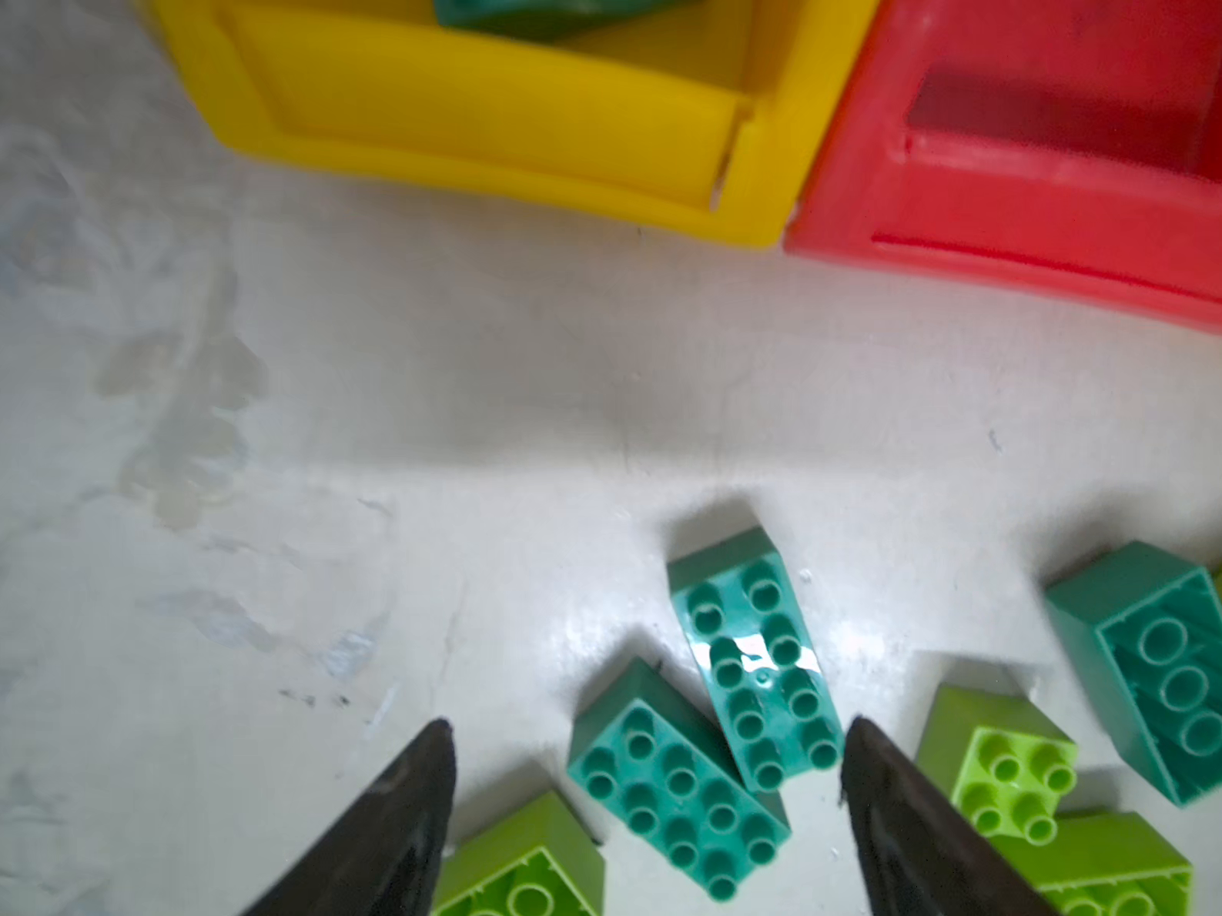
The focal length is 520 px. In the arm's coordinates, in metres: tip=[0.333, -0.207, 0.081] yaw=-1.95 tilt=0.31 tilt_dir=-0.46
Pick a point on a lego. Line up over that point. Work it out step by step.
Lego: pixel (735, 604)
Spot straight below the gripper: (637, 588)
Offset right in the picture: about 0.025 m
Offset up in the picture: about 0.004 m
Picture right, in the arm's axes = (cos(yaw), sin(yaw)) = (cos(-1.95), sin(-1.95)) = (-0.370, -0.929)
Picture up, in the arm's axes = (-sin(yaw), cos(yaw)) = (0.929, -0.370)
Move = offset right * picture right + offset up * picture up = 0.025 * (-0.370, -0.929) + 0.004 * (0.929, -0.370) = (-0.006, -0.025) m
Goal = tip + move = (0.333, -0.207) + (-0.006, -0.025) = (0.327, -0.232) m
Distance to move = sqrt((-0.006)^2 + (-0.025)^2) = 0.026 m
Lined up to begin with (within 0.02 m)? 0.026 >= 0.02, so no
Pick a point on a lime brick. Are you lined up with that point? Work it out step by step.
Lime brick: pixel (525, 874)
Spot straight below the gripper: (637, 588)
Offset right in the picture: about -0.034 m
Offset up in the picture: about -0.076 m
Picture right, in the arm's axes = (cos(yaw), sin(yaw)) = (cos(-1.95), sin(-1.95)) = (-0.370, -0.929)
Picture up, in the arm's axes = (-sin(yaw), cos(yaw)) = (0.929, -0.370)
Move = offset right * picture right + offset up * picture up = -0.034 * (-0.370, -0.929) + (-0.076) * (0.929, -0.370) = (-0.058, 0.060) m
Goal = tip + move = (0.333, -0.207) + (-0.058, 0.060) = (0.275, -0.147) m
Distance to move = sqrt((-0.058)^2 + 0.060^2) = 0.083 m
Lined up (within 0.02 m)? 0.083 >= 0.02, so no
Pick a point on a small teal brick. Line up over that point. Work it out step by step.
Small teal brick: pixel (648, 755)
Spot straight below the gripper: (637, 588)
Offset right in the picture: about 0.003 m
Offset up in the picture: about -0.037 m
Picture right, in the arm's axes = (cos(yaw), sin(yaw)) = (cos(-1.95), sin(-1.95)) = (-0.370, -0.929)
Picture up, in the arm's axes = (-sin(yaw), cos(yaw)) = (0.929, -0.370)
Move = offset right * picture right + offset up * picture up = 0.003 * (-0.370, -0.929) + (-0.037) * (0.929, -0.370) = (-0.035, 0.011) m
Goal = tip + move = (0.333, -0.207) + (-0.035, 0.011) = (0.298, -0.196) m
Distance to move = sqrt((-0.035)^2 + 0.011^2) = 0.037 m
Lined up to begin with (within 0.02 m)? 0.037 >= 0.02, so no
